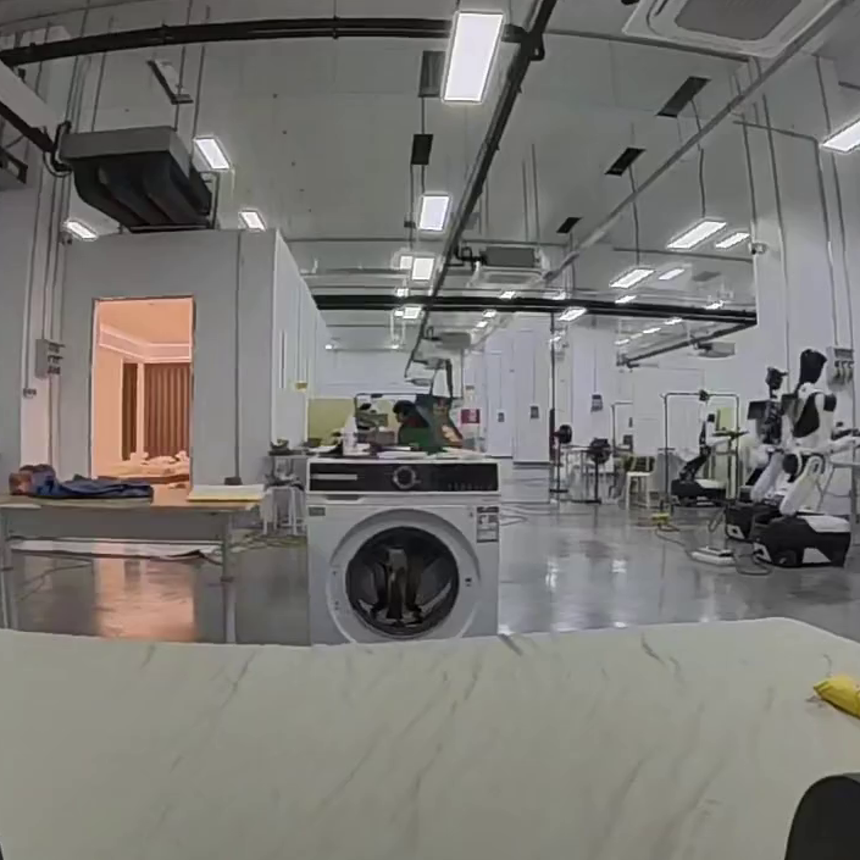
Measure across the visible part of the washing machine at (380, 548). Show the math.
Physical span ~ 58.5 cm
Opposite edges: (308, 548), (498, 548)
Apparent span = 498 - 308 = 190 px
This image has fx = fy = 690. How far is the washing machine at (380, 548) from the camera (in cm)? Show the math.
Distance from the camera = focal length * physical span / apparent span = 690 * 58.5 / 190 = 212.4 cm
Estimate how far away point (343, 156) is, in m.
9.279
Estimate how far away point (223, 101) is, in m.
7.929
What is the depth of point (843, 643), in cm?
102.2
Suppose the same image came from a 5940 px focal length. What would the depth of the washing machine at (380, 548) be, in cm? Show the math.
Distance from the camera = focal length * physical span / apparent span = 5940 * 58.5 / 190 = 1828.9 cm
